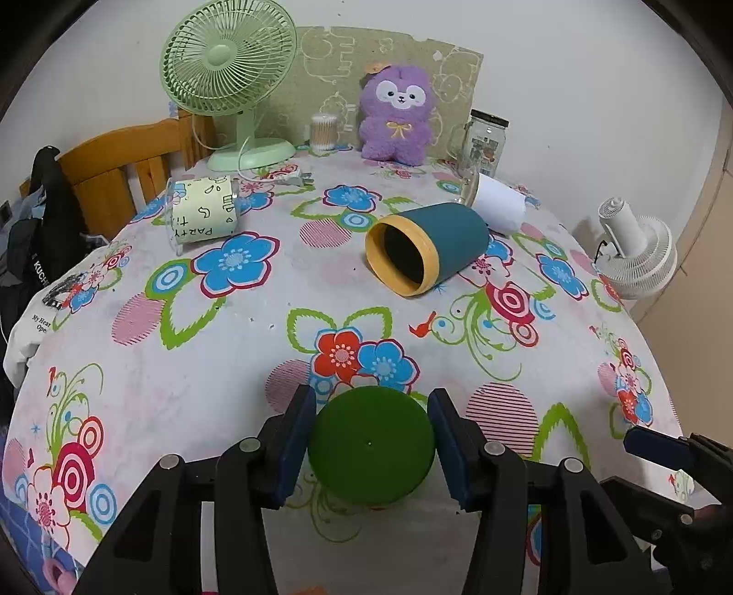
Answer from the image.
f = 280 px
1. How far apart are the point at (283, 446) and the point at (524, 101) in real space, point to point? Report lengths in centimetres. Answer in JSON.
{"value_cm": 73.8}
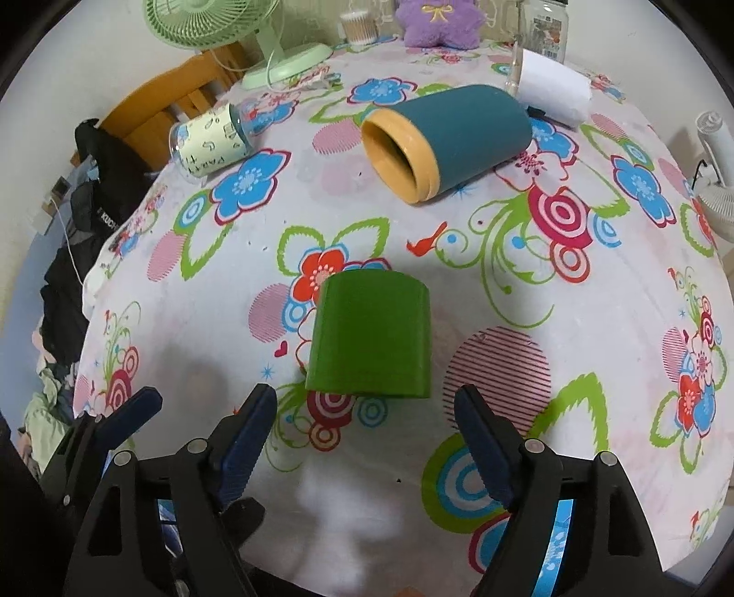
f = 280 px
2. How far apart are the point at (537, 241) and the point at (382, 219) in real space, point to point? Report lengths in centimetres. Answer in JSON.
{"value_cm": 9.9}
